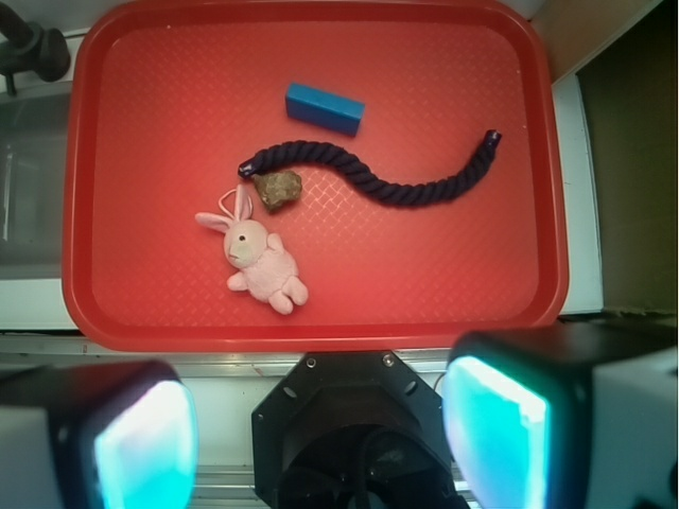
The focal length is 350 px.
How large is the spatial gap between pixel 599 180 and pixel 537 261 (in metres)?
0.099

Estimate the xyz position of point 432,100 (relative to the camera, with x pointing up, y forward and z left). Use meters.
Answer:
(0.138, 0.296, -0.095)

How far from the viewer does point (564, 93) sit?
30.5 cm

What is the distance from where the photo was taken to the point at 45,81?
0.293 metres

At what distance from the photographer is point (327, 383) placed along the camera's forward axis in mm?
265

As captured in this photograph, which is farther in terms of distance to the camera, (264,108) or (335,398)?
(264,108)

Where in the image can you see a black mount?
(357, 424)

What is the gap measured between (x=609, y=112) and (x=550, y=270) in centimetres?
14.8

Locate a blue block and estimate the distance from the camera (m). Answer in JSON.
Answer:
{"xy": [324, 109], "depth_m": 0.266}

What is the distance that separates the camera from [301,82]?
295mm

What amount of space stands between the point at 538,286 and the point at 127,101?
0.385 m

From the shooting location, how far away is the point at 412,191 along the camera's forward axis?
0.922 ft

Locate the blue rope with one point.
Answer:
[378, 189]

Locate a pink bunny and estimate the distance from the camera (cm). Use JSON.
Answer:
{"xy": [258, 255], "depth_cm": 25.4}

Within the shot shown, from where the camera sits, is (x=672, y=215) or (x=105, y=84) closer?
(x=672, y=215)

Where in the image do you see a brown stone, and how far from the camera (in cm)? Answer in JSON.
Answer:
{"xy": [277, 190], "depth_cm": 26.7}

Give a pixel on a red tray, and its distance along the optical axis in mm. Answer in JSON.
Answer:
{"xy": [317, 337], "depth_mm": 267}

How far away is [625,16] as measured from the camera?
198 mm

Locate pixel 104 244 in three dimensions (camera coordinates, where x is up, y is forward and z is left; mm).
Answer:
(13, 282, 180)

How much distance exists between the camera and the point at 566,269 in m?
0.277

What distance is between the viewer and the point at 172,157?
288mm

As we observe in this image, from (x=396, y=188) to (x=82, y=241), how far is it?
0.258m
